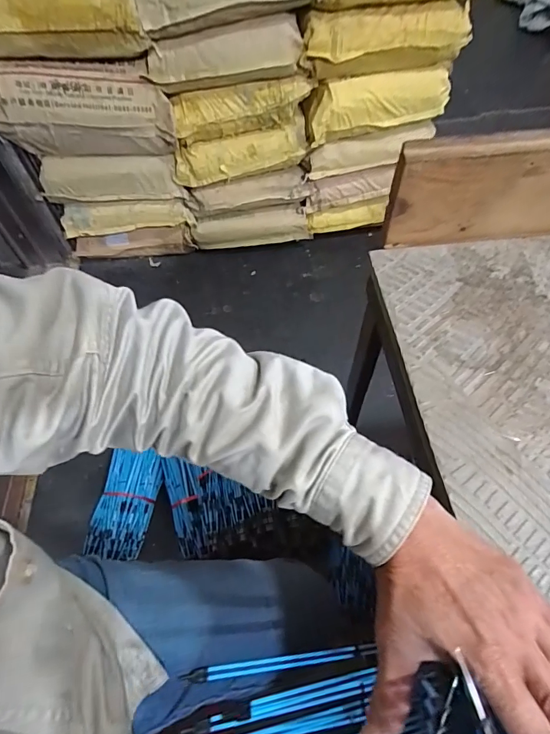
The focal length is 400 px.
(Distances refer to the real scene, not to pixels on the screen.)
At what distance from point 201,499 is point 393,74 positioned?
121.4 centimetres

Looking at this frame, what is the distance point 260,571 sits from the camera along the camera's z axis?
47.9 cm

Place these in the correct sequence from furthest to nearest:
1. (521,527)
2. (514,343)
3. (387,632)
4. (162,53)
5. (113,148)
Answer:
(113,148) > (162,53) > (514,343) > (521,527) > (387,632)

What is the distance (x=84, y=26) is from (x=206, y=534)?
3.757ft

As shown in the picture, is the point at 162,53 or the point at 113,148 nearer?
the point at 162,53

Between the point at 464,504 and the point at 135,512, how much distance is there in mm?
822

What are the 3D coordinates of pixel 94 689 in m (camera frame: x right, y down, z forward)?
(-0.144, 0.259, 0.313)

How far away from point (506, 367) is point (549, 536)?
132 mm

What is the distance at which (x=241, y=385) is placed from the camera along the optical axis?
0.809 feet

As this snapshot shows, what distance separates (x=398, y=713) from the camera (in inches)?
7.89

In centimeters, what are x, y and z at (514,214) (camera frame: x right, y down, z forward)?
(23.1, -14.6, 39.6)

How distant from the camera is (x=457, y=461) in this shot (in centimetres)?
29.3

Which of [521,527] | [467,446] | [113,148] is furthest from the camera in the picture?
[113,148]

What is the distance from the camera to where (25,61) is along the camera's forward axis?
996 millimetres

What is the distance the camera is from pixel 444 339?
350 mm

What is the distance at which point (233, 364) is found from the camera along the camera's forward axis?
252mm

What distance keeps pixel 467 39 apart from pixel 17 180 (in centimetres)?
128.8

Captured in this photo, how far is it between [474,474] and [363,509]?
0.107m

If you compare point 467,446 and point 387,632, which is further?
point 467,446

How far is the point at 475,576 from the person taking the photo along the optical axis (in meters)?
0.219

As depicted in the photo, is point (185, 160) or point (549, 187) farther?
point (185, 160)

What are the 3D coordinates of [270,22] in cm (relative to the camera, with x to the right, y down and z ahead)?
(-1.1, -86.1, 104.2)

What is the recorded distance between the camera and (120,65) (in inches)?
40.13
